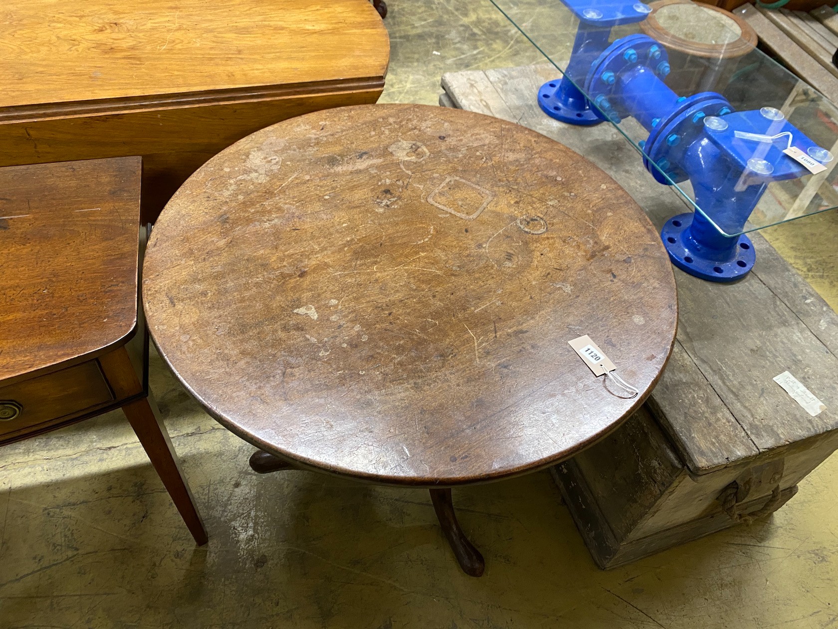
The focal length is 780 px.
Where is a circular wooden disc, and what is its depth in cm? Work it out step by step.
Location: (407, 293)
Edge pixels: (147, 272), (675, 314)
Span in pixels = √((675 - 147)² + (314 - 272)²) = 530 px
Physical span ≈ 77.1 cm
Distance = focal length × physical span / span in pixels = 780 × 77.1 / 530 = 113.5 cm
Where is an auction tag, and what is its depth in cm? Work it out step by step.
Location: (800, 393)
Edge pixels: (779, 375), (820, 411)
Span in pixels = √((820 - 779)² + (411 - 375)²) = 55 px
Physical span ≈ 9.1 cm
Distance = focal length × physical span / span in pixels = 780 × 9.1 / 55 = 129.1 cm
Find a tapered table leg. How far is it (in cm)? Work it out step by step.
Location: (152, 438)
Edge pixels: (110, 352), (204, 543)
Span in pixels = √((204 - 110)² + (543 - 352)²) = 213 px
Physical span ≈ 34.9 cm
Distance = focal length × physical span / span in pixels = 780 × 34.9 / 213 = 127.8 cm
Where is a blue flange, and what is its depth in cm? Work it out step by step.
Location: (704, 255)
Edge pixels: (660, 232), (750, 268)
Span in pixels = √((750 - 660)² + (268 - 232)²) = 97 px
Physical span ≈ 18.3 cm
Distance = focal length × physical span / span in pixels = 780 × 18.3 / 97 = 147.2 cm
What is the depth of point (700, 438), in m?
1.24
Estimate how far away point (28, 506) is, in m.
1.55
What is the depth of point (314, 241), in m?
1.19
